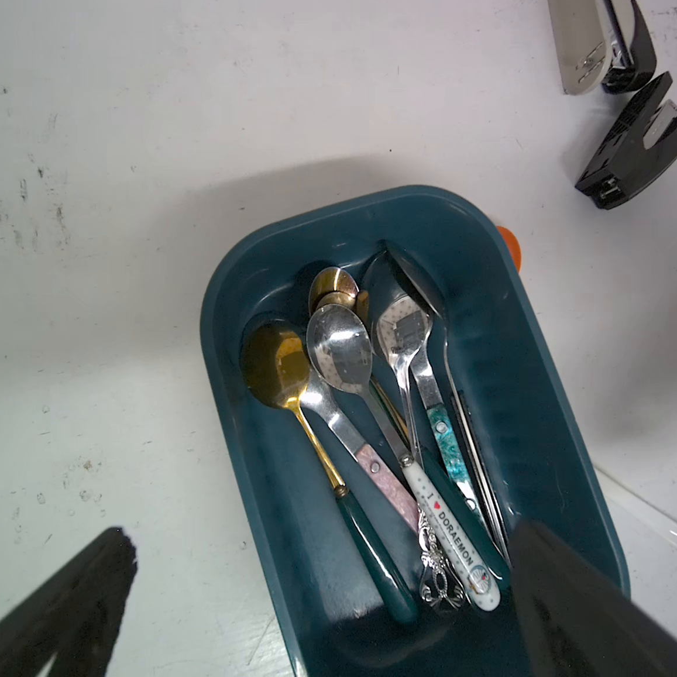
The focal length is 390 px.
Q1. What is the full left/right, up/down, forward/back move of the jaws toward the stapler at pixel (649, 134) (inches)? Round it. Tell me briefly.
A1. Shift 9 in to the right, 3 in up and 10 in forward.

